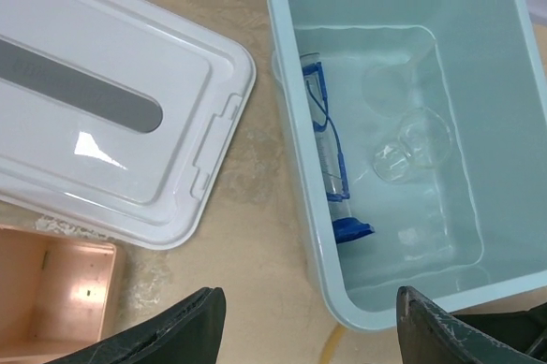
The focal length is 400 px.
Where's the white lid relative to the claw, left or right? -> left
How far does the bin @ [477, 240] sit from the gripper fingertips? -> around 30.5 cm
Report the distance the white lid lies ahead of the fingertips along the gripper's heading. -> around 23.8 cm
